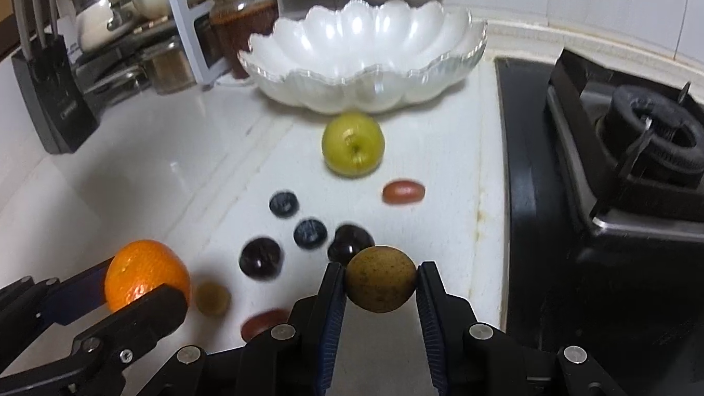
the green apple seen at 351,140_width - 4.6 centimeters
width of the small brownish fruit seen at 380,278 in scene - 2.6 centimeters
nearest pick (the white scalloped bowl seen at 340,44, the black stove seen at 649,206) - the black stove
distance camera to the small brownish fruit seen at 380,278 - 10.9 centimeters
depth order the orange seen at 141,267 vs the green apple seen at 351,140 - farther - the green apple
